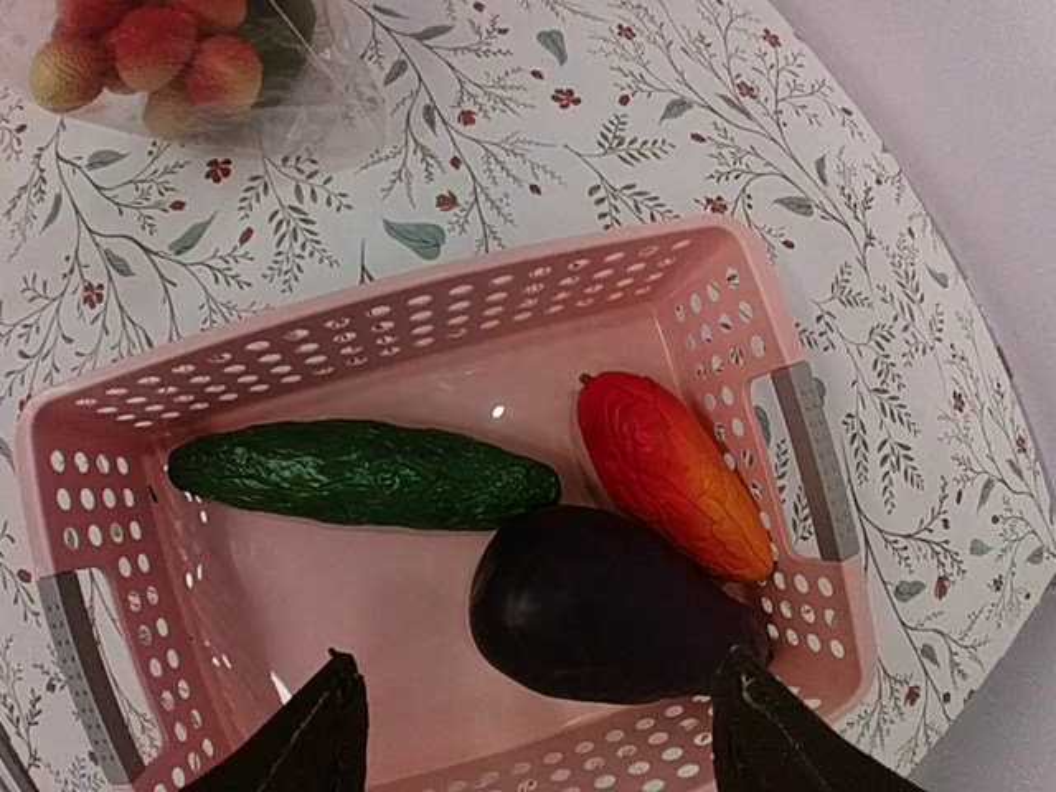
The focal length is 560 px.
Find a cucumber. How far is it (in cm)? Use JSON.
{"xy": [327, 471], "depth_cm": 20.4}
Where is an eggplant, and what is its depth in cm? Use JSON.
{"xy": [588, 609], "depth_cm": 18.8}
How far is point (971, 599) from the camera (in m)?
0.291
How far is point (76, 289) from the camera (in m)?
0.232
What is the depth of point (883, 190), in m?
0.333
